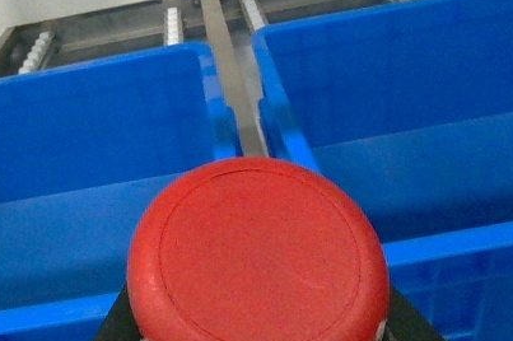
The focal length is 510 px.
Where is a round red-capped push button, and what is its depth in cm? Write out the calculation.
Location: (259, 285)
Edges: (129, 282), (388, 282)
Size in the image = 388 − 129 = 259 px
Actual size ≈ 3.5 cm
Distance = focal length × actual size / size in the image = 510 × 3.5 / 259 = 6.9 cm
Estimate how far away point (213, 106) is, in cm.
42.8
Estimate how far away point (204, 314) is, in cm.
6.4
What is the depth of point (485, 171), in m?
0.531
